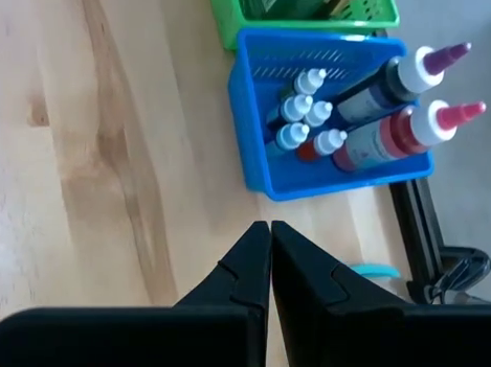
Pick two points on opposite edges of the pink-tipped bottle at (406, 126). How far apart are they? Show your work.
Physical size: about 3.0 cm
Opposite edges: (400, 112), (418, 152)
Size in pixels = sqrt((418 - 400)^2 + (152 - 112)^2) = 44 px
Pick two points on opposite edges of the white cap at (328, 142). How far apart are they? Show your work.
Physical size: about 2.1 cm
Opposite edges: (314, 142), (343, 142)
Size in pixels = 343 - 314 = 29 px
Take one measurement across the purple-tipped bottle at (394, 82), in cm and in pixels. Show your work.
Physical size: about 10.0 cm
Opposite edges: (338, 111), (470, 45)
Size in pixels = sqrt((470 - 338)^2 + (111 - 45)^2) = 148 px
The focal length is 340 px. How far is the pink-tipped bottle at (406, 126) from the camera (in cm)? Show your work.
Depth = focal length * physical size / size in pixels = 340 * 3.0 / 44 = 23.2 cm
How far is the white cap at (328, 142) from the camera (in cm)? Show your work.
Depth = focal length * physical size / size in pixels = 340 * 2.1 / 29 = 24.6 cm
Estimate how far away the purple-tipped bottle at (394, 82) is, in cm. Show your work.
Depth = focal length * physical size / size in pixels = 340 * 10.0 / 148 = 23.0 cm
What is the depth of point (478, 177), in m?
1.78
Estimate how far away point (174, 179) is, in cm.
24.2
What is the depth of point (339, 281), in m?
0.07
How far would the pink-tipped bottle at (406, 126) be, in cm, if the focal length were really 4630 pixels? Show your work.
Depth = focal length * physical size / size in pixels = 4630 * 3.0 / 44 = 315.7 cm
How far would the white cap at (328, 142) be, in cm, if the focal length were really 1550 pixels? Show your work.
Depth = focal length * physical size / size in pixels = 1550 * 2.1 / 29 = 112.2 cm
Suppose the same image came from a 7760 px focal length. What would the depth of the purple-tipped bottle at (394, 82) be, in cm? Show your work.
Depth = focal length * physical size / size in pixels = 7760 * 10.0 / 148 = 524.3 cm
